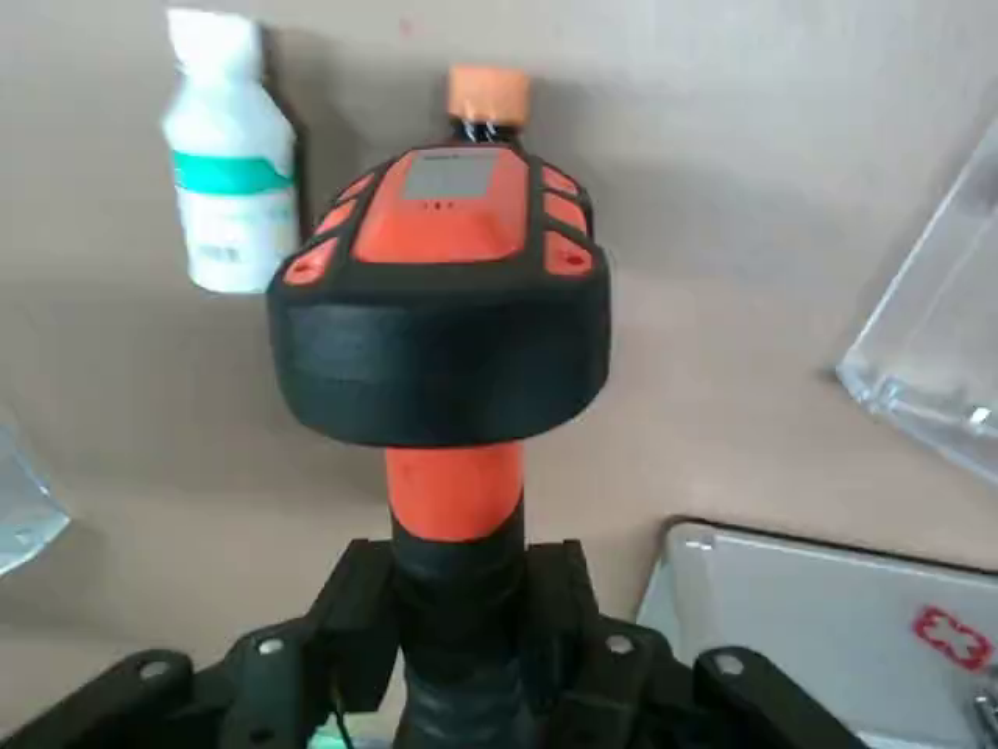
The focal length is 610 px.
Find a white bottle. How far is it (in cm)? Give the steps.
Location: (230, 139)
Endpoints: (171, 152), (291, 146)
Size in pixels = √((291 − 171)² + (152 − 146)²) = 120 px
True size ≈ 4.3 cm
Distance = focal length × true size ÷ size in pixels = 610 × 4.3 ÷ 120 = 21.9 cm
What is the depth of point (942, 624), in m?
0.282
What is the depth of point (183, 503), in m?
0.365
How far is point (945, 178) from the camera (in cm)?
23.3
